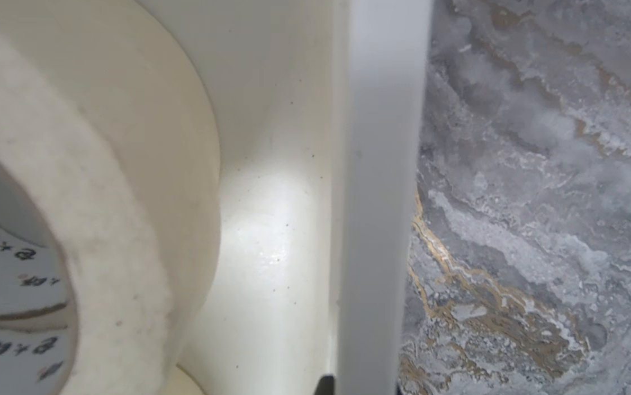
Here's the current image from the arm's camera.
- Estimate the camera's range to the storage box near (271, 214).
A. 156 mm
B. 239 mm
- A
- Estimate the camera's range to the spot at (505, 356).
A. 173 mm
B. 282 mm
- A
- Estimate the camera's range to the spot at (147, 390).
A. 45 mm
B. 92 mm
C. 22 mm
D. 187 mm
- B
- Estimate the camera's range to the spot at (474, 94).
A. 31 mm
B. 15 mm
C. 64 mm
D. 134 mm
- D
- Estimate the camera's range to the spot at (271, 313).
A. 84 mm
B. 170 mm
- B
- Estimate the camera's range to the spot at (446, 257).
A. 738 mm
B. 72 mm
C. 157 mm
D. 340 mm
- C
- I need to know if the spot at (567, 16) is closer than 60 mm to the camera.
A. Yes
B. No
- B
